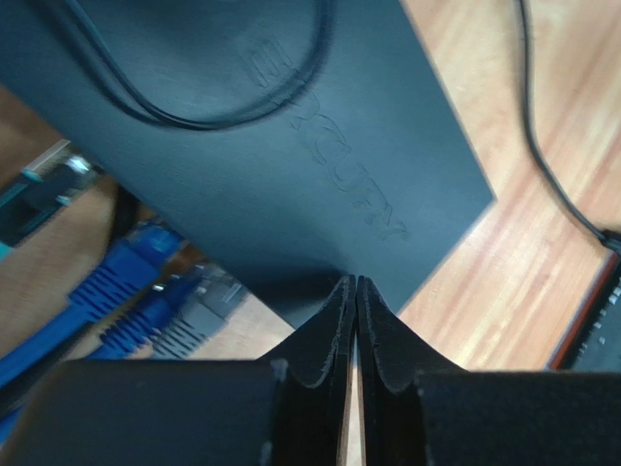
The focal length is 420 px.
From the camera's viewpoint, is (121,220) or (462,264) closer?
(121,220)

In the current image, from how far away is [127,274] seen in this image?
12.6 centimetres

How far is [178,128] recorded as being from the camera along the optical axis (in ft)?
0.370

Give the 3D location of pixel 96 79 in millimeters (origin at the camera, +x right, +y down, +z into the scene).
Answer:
(-49, -35, 102)

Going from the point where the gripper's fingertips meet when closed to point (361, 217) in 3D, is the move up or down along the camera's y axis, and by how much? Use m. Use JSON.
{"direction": "up", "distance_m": 0.026}

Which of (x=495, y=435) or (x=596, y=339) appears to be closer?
(x=495, y=435)

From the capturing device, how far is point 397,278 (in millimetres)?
165

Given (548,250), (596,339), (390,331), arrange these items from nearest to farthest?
1. (390,331)
2. (548,250)
3. (596,339)

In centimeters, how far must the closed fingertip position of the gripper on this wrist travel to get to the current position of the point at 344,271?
0.8

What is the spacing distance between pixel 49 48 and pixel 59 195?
0.033 m

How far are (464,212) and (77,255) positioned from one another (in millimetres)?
141

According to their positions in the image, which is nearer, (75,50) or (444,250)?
(75,50)

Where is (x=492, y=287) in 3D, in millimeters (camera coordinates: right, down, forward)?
(107, 32, 235)

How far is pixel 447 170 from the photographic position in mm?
158

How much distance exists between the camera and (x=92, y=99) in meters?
0.103

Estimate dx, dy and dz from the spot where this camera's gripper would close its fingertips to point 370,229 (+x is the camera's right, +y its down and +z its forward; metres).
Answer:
(0.006, -0.022, 0.003)

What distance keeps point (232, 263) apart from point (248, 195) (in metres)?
0.022

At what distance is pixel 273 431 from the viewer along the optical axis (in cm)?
3.0

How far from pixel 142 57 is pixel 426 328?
0.591ft

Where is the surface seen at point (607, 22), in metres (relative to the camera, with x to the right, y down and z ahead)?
(0.163, -0.116, 0.213)

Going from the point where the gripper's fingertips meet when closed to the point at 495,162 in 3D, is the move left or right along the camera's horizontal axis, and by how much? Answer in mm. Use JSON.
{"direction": "right", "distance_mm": 79}

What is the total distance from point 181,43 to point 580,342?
345mm

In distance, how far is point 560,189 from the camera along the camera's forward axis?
230mm

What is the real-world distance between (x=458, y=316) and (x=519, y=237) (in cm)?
5.9

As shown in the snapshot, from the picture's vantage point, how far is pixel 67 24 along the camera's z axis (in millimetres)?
97

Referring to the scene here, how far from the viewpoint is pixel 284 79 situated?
12.0 cm

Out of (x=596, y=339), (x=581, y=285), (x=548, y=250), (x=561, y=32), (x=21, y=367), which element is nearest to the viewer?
(x=21, y=367)
